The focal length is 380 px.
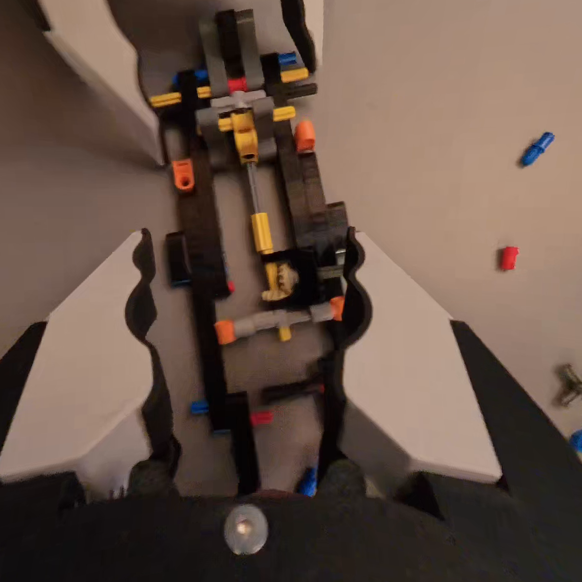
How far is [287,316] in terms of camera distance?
161mm

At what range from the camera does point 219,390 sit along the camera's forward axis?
16.0cm

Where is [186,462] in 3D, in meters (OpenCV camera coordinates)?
(-0.047, 0.073, 0.164)

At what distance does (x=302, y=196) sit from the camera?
16.4cm

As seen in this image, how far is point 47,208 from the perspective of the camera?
0.16 m

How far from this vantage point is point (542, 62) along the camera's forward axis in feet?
0.61

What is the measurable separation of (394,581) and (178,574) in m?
0.03

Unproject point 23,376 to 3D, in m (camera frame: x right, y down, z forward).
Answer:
(-0.053, 0.017, 0.070)

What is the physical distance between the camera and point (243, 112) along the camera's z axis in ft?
0.51

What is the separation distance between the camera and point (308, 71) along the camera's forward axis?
0.17m

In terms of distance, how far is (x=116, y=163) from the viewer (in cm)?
16.4

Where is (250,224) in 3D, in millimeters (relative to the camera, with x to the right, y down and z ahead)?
(-21, -32, 170)

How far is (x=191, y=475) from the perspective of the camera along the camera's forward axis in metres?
0.16
